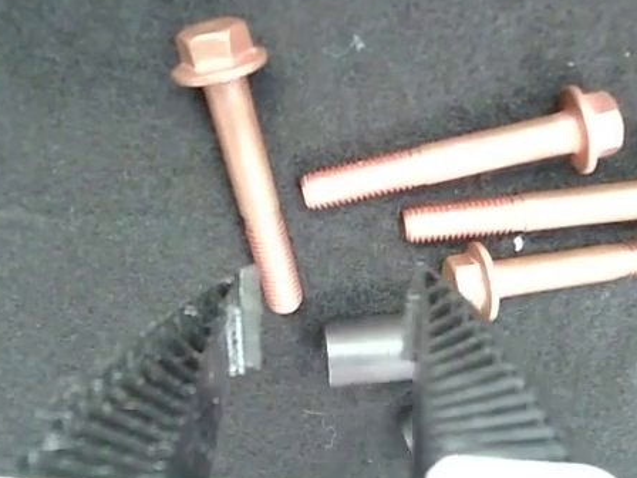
Can you tell how far the dark sleeve at x=364, y=350 is from the camera, in cm?
15.5 cm.
Guess how far point x=420, y=113 is from the lens. (in cm)
13.7 cm.
How far from the camera would you say point x=81, y=473 is, in cm?
8.3 cm.
Looking at this photo, what's the depth of point x=327, y=418, in cm?
17.1 cm.
Let me know the depth of point x=36, y=147. (in cm)
13.9 cm.
Estimate the distance between the camera and point x=383, y=243. (in cm)
15.2 cm.
